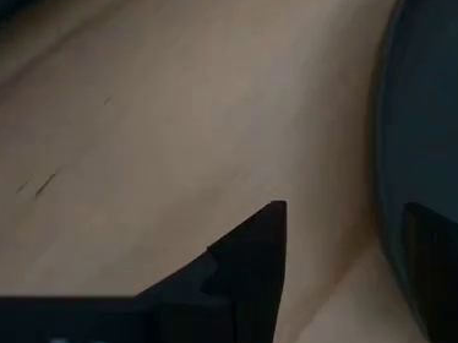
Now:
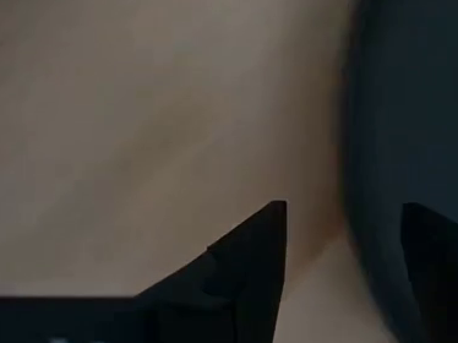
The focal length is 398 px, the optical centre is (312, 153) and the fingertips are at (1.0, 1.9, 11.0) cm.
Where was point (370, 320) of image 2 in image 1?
[398, 331]
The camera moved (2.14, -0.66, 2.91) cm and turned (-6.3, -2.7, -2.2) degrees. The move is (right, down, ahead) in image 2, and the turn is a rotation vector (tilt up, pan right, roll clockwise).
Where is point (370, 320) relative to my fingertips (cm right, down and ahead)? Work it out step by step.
In image 1: (398, 331)
Lens distortion: small
Corrected for the turn = (398, 331) rotated by (6.3, 2.7, 2.2) degrees = (408, 286)
Disparity in x = 408 - 370 = 38 px
Pixels from centre = 408 - 312 = 96 px
Depth = (focal length * move right - pixels from centre * move ahead) / disparity = (398 * 2.14 - 96 * 2.91) / 38 = (851.72 - 279.36) / 38 = 572.36 / 38 = 15.1 cm
Right of the camera = (x - centre x) * depth / focal length = (370 - 312) * 15.1 / 398 = 2.2 cm
Down from the camera = (y - centre y) * depth / focal length = (320 - 153) * 15.1 / 398 = 6.3 cm
From the fingertips = (right, down, depth) - fingertips = (2.2, 6.3, 15.1) - (1.0, 1.9, 11.0) = (1.2, 4.4, 4.1) cm
Would the fingertips close on that exact spot? no
